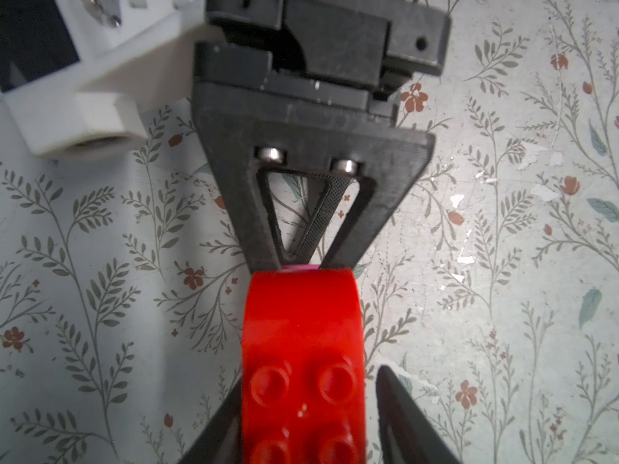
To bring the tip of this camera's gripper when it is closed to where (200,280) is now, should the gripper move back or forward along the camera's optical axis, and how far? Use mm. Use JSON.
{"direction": "forward", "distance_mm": 70}

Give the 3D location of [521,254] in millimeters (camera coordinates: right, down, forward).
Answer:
(137, 14, 165)

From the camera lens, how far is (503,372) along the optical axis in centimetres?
15.9

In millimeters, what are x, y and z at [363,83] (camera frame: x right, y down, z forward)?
(16, -40, 75)

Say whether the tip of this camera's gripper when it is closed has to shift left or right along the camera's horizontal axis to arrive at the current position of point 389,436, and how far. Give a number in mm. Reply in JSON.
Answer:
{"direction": "right", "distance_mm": 23}

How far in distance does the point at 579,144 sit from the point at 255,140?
0.22 meters

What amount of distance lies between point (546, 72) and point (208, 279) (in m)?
0.26

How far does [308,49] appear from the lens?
73 millimetres

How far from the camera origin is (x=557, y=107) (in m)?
0.17

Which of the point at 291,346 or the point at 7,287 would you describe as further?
the point at 7,287

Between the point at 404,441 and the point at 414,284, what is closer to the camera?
the point at 404,441

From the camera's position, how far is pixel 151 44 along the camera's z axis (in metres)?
0.08

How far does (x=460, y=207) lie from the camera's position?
0.551 feet

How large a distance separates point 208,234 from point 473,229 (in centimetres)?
17.1

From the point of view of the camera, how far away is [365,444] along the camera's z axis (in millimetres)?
69

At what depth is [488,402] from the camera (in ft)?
0.52

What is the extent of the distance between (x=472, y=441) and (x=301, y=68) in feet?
0.68

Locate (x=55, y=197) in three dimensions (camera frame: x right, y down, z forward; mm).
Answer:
(-163, -21, 171)

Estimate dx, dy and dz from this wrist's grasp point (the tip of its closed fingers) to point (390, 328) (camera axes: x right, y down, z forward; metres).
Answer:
(0.048, 0.006, 0.066)

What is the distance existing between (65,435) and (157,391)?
0.06m

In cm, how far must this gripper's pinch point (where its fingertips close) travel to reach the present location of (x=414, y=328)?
9.2

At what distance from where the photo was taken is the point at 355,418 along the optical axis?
2.71 inches

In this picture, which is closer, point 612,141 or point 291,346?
point 291,346

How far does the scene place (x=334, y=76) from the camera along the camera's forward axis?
2.93 inches

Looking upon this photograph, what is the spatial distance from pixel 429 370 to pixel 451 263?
6.4cm
